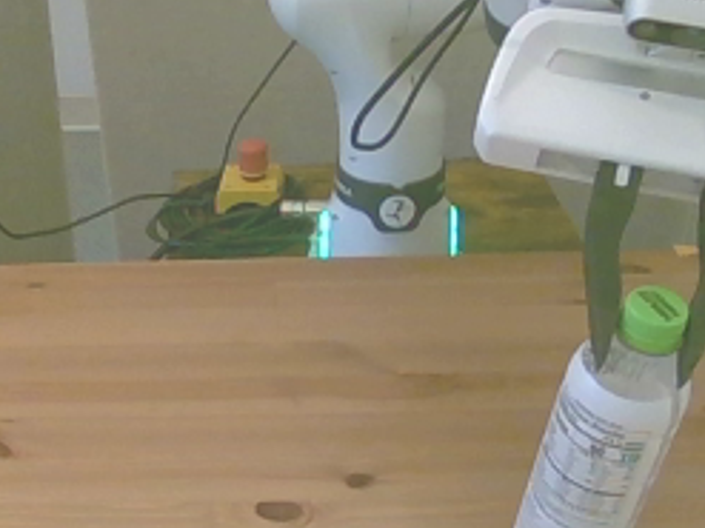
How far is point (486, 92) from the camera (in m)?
0.560
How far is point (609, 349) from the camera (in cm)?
52.1
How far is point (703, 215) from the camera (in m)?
0.538
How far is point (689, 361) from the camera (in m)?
0.514
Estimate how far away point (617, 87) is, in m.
0.553
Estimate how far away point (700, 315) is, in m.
0.520
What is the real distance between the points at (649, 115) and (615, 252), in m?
0.072
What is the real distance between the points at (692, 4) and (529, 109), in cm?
9.0
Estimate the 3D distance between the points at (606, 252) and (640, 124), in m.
0.067
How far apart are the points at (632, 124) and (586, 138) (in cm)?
2.3
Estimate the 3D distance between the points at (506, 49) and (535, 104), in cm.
3.2
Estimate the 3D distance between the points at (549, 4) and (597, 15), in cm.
2.5
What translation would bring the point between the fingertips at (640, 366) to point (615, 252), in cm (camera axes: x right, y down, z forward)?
-1.0, -5.4, 0.7
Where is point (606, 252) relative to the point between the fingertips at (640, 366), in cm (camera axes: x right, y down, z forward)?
-1.4, -5.4, 0.8
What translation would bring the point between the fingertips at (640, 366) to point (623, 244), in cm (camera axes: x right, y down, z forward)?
-0.5, -5.8, 0.8
